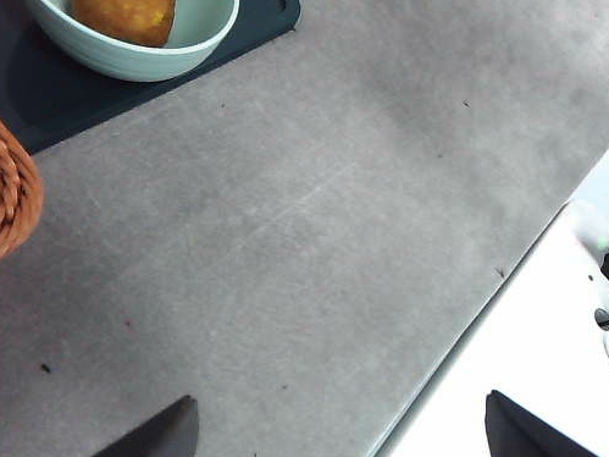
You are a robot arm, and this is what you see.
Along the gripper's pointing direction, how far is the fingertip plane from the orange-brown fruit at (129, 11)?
~23.5 centimeters

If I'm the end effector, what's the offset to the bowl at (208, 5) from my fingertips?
left: 8.6 centimeters; up: 10.7 centimeters; forward: 28.1 centimeters

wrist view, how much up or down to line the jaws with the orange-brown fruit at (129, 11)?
up: 10.0 centimeters

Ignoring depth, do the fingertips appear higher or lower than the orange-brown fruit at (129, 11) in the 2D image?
lower

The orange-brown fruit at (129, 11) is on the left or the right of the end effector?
left

